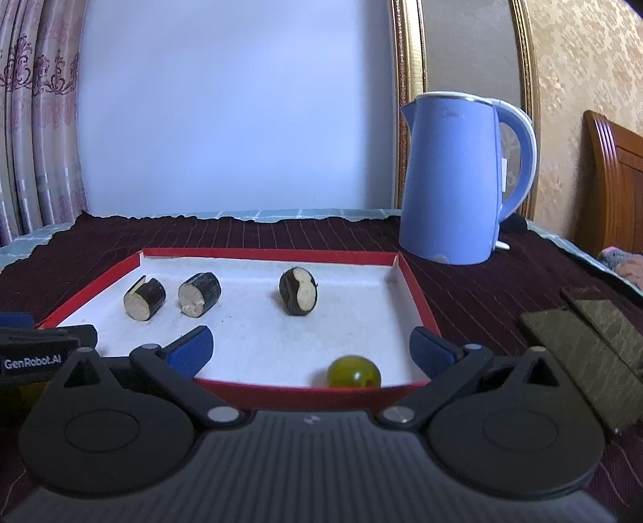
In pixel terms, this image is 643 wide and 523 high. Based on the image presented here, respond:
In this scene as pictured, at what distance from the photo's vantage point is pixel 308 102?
0.77 meters

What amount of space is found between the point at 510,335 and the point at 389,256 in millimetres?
153

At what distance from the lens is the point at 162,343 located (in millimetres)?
226

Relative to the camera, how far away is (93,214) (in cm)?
100.9

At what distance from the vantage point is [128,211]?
3.207 ft

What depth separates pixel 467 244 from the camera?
364mm

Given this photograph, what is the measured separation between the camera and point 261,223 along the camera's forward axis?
54.6 centimetres

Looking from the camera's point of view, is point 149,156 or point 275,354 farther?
point 149,156

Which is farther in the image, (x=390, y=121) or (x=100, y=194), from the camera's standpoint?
(x=100, y=194)

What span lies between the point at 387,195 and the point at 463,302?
1.975 feet

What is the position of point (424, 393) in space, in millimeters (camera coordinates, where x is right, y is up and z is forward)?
(28, -34, 64)

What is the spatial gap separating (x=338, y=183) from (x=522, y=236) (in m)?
0.53

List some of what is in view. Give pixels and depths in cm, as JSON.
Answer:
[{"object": "green fruit", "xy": [354, 372], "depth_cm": 16.1}]

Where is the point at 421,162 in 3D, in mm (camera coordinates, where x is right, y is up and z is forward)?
(150, 127, 373)

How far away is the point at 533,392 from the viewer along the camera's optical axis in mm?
53

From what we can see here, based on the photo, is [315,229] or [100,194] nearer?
[315,229]

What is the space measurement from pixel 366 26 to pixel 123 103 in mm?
861

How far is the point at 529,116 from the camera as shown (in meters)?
0.57
